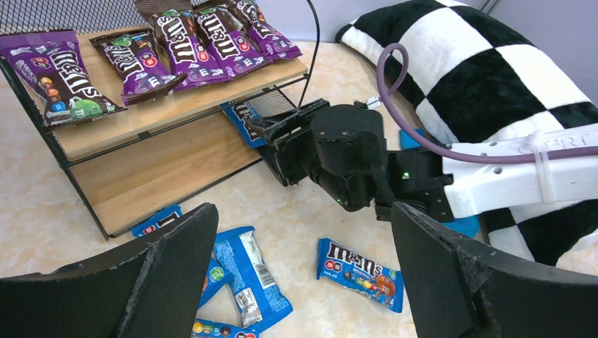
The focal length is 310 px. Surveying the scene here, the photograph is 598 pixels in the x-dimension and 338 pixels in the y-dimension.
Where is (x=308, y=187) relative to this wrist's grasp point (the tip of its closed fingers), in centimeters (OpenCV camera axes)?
(0.7, 1.1, 35.4)

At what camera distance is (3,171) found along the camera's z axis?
387 millimetres

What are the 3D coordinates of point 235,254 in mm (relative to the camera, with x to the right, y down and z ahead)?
(-86, 108, 385)

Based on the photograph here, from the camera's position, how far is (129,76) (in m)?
0.277

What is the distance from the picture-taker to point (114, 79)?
0.976 feet

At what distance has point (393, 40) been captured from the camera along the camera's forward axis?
0.686 meters

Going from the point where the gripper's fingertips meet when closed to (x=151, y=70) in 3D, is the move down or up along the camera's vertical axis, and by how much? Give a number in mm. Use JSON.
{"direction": "up", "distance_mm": 111}

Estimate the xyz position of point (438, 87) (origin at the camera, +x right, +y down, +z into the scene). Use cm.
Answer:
(26.4, -16.0, 59.4)

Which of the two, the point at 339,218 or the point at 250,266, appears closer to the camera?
the point at 250,266

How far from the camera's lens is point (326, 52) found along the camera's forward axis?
2.442ft

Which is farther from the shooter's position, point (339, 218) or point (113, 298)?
point (339, 218)

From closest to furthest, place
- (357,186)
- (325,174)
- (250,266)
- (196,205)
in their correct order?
(357,186) < (325,174) < (250,266) < (196,205)

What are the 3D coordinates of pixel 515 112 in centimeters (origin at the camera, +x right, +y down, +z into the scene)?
(36.0, -9.7, 51.2)

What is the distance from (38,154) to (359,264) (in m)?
0.466

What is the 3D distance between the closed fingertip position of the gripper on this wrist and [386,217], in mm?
203

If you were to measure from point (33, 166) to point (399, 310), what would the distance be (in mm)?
525

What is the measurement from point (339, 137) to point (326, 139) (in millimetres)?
12

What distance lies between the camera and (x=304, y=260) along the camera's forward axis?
0.430 metres

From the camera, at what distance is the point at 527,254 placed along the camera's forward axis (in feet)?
1.535

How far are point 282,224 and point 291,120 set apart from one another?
6.10 inches

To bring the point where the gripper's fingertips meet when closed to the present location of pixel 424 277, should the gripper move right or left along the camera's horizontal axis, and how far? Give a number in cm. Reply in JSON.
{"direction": "right", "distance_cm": 4.3}

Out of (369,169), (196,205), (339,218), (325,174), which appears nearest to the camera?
(369,169)

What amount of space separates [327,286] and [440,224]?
33.8 centimetres

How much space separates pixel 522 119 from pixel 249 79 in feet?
1.494

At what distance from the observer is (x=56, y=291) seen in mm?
52

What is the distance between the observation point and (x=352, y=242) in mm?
467

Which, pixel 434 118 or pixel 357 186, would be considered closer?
pixel 357 186
